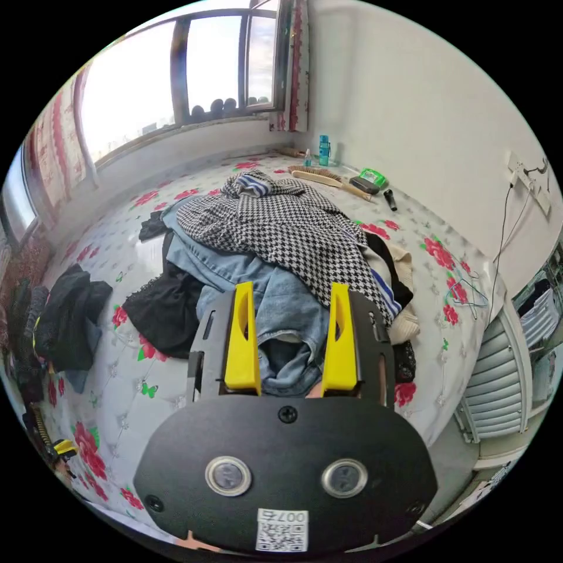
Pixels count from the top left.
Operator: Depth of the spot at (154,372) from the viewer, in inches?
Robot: 10.5 in or so.
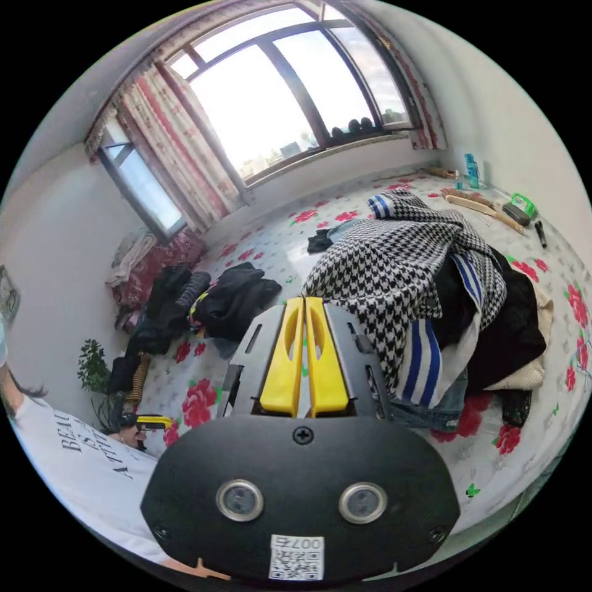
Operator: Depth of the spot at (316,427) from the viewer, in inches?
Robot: 1.9 in or so.
